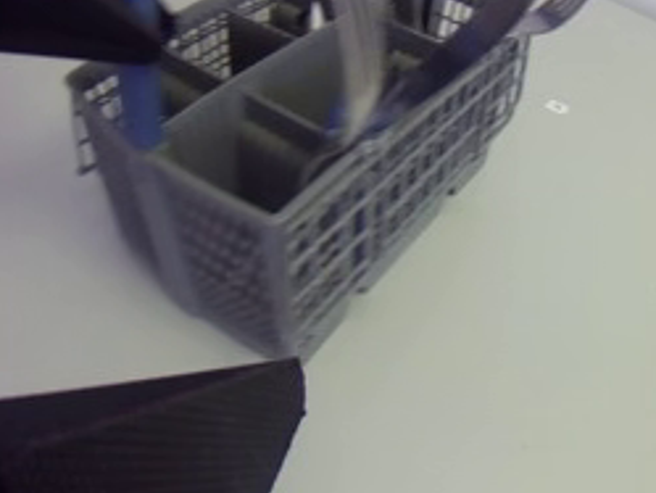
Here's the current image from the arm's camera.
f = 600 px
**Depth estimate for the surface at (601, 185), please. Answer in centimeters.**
approx. 39.4 centimeters

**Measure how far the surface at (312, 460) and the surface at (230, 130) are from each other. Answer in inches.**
approx. 6.3 inches

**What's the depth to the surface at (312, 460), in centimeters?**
approx. 27.4 centimeters

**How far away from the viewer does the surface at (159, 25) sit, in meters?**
approx. 0.206 meters

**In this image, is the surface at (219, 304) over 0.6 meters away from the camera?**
no

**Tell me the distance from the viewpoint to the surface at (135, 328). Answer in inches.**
approx. 12.7 inches

